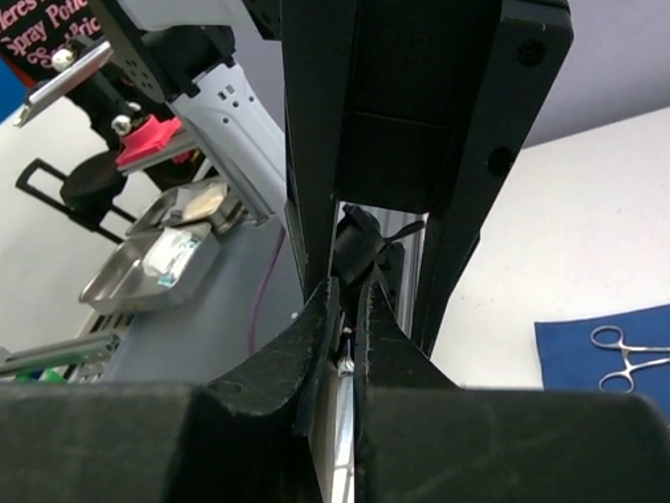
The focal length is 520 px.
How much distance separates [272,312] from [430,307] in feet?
1.961

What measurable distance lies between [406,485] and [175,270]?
851 mm

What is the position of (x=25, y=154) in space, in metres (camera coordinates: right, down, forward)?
(-1.275, -0.402, 2.211)

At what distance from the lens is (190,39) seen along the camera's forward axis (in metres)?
0.461

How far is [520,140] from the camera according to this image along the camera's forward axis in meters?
0.150

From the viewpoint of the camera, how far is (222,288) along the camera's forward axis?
33.28 inches

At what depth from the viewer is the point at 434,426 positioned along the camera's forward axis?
3.2cm

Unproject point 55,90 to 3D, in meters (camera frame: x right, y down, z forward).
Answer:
(-0.440, -0.253, 0.834)

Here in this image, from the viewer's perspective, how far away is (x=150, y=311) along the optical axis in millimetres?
901

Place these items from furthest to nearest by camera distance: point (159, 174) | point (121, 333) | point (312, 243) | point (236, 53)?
1. point (159, 174)
2. point (121, 333)
3. point (236, 53)
4. point (312, 243)

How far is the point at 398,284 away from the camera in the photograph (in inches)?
25.80

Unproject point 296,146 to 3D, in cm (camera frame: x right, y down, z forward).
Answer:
(-1.1, -3.2, 15.8)

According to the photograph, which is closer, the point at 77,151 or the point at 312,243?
the point at 312,243

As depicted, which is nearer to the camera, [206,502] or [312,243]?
[206,502]

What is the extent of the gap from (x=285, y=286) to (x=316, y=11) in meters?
0.652

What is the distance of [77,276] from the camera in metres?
2.340

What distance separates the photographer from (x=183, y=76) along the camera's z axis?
1.518ft

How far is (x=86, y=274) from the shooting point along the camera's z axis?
7.792 feet

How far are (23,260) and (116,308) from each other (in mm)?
1540

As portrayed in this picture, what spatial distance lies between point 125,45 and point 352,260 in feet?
0.962

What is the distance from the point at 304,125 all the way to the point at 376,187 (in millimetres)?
51

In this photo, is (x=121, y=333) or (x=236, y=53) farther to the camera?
(x=121, y=333)

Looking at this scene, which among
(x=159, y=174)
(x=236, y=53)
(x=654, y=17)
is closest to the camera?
(x=654, y=17)
